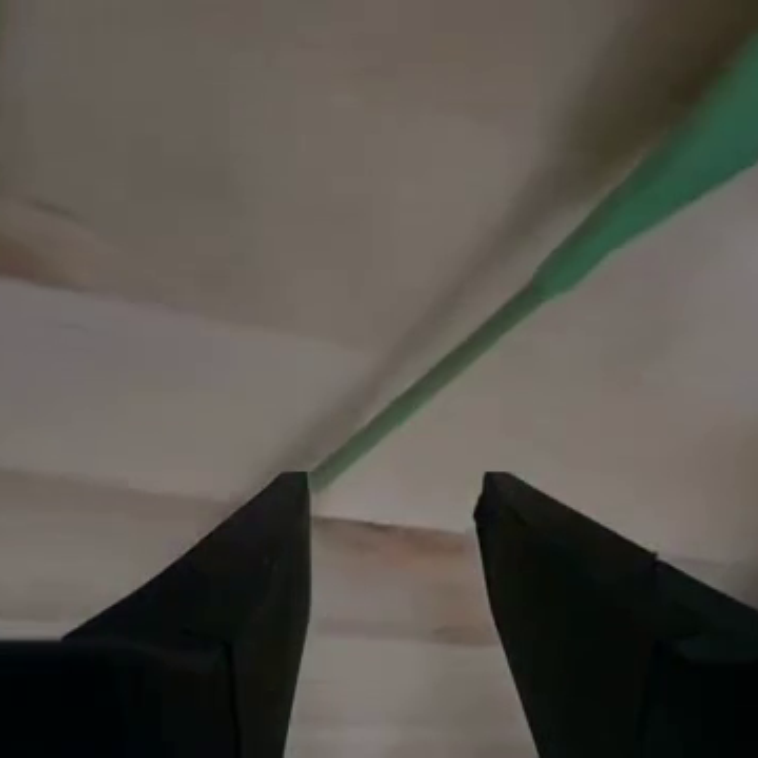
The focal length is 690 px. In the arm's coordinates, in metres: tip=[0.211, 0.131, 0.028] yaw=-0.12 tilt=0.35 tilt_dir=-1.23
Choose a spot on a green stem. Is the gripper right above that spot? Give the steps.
Green stem: at (441, 380)
Where the gripper would land: (364, 370)
Gap right in the image ≈ 0.017 m
Gap up in the image ≈ -0.004 m
Image right, in the arm's axes = (cos(yaw), sin(yaw)) = (cos(-0.12), sin(-0.12)) = (0.993, -0.120)
Image up, in the arm's axes = (-sin(yaw), cos(yaw)) = (0.120, 0.993)
Move = gap right · image right + gap up · image up = 0.017 · (0.993, -0.120) + (-0.004) · (0.120, 0.993) = (0.016, -0.006) m
Target = tip + move = (0.211, 0.131) + (0.016, -0.006) = (0.227, 0.125) m
Length of the move = √(0.016² + (-0.006)²) = 0.017 m
Lined up (within 0.02 m)? 0.017 < 0.02, so yes
